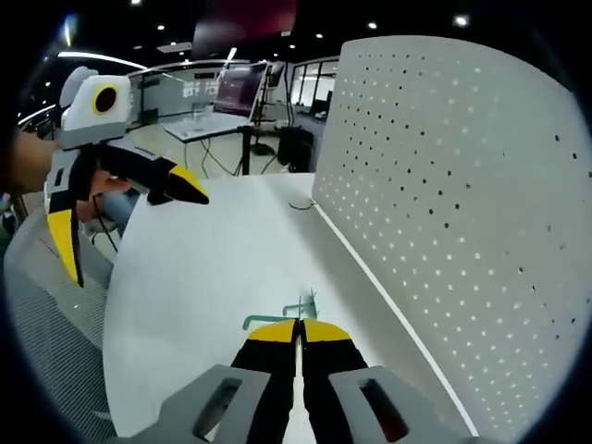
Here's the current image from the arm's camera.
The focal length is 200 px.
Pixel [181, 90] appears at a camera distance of 365.1 cm.
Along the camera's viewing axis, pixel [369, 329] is 22.7 cm out.
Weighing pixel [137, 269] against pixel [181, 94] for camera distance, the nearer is pixel [137, 269].
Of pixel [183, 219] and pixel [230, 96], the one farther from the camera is pixel [230, 96].
